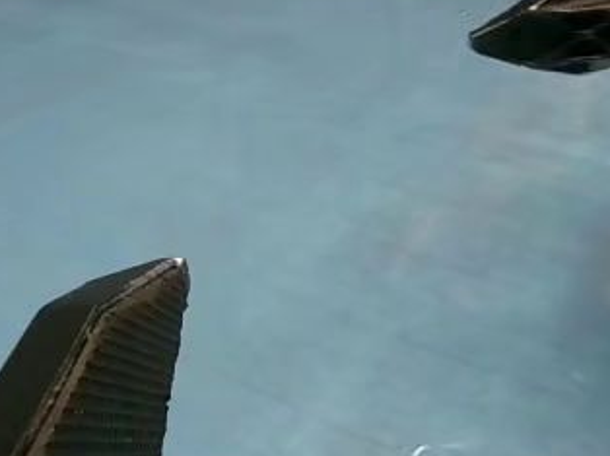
Question: Between the spot at (500, 237) and the spot at (358, 140), which is nearer the lens?
Answer: the spot at (500, 237)

Question: Camera-to-spot at (201, 61) range?
Answer: 40.3 centimeters

Question: What's the depth of the spot at (135, 297) in this frame?
Answer: 9.1 centimeters

